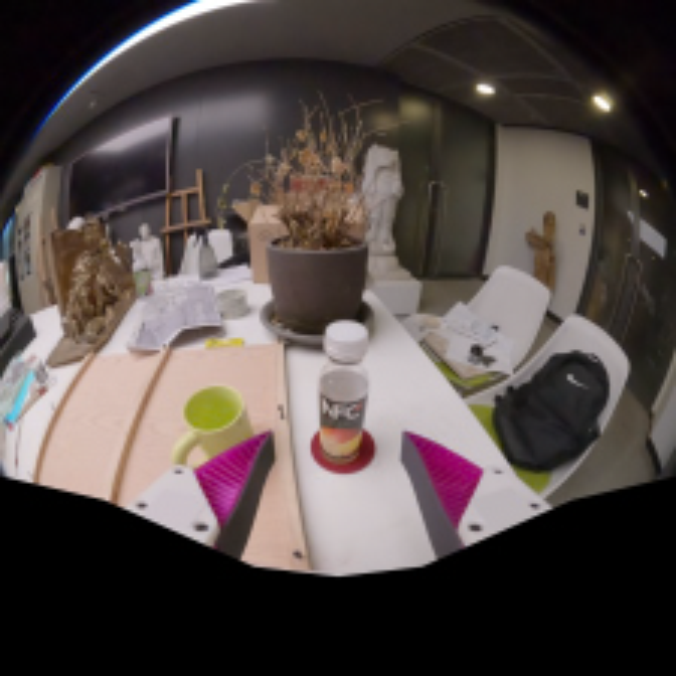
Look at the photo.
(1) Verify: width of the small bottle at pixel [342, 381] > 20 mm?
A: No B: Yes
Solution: B
